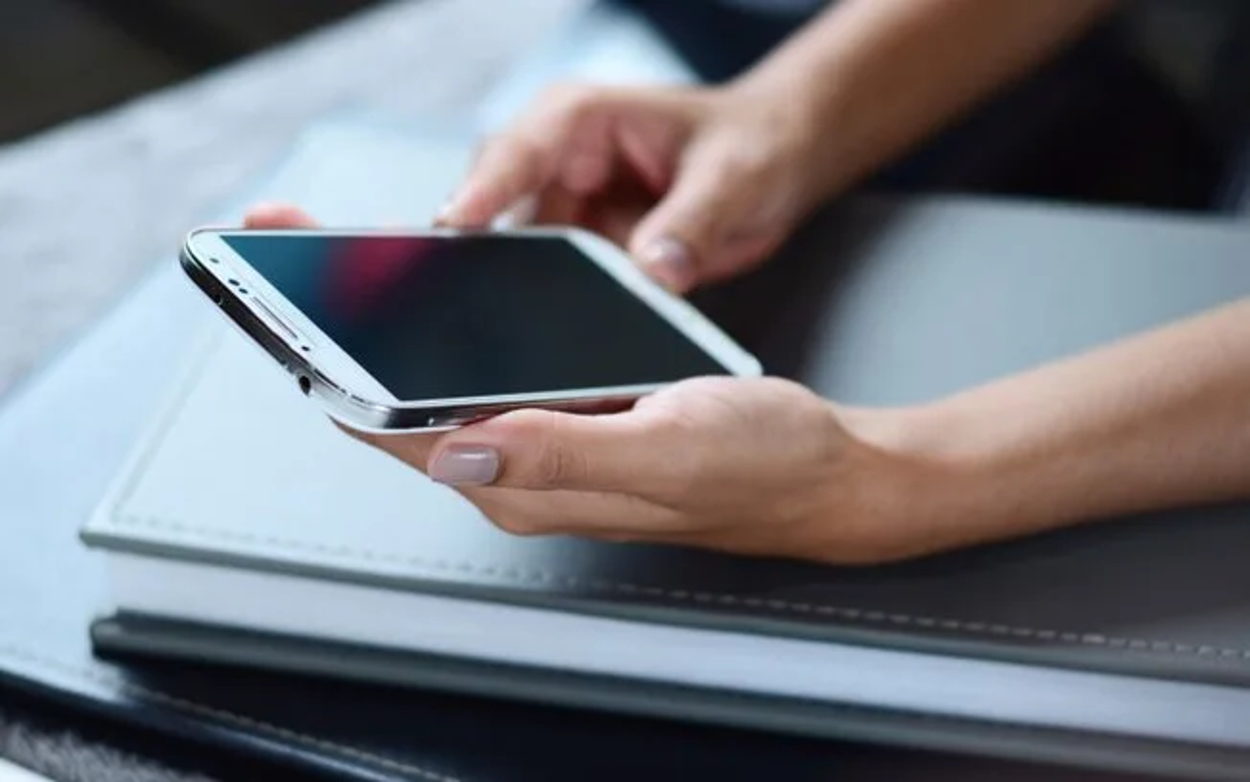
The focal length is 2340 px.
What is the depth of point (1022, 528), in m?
0.584
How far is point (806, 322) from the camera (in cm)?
66.6
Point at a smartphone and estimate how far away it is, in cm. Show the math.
Location: (457, 319)
Endpoints: (186, 273), (756, 365)
Span in the image = √((756 - 186)² + (365 - 273)²) = 577 px
True span ≈ 14.2 cm
Distance = focal length · true span / span in the image = 2340 · 14.2 / 577 = 57.6 cm
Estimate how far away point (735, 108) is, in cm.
73.2
